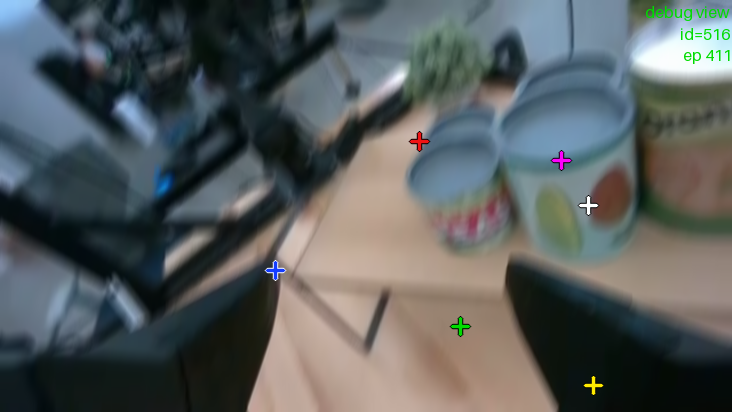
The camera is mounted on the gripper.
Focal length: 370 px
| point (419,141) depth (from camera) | 0.385 m |
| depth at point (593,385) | 0.073 m |
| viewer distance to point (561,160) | 0.171 m |
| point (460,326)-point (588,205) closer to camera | point (588,205) |
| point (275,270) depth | 0.102 m |
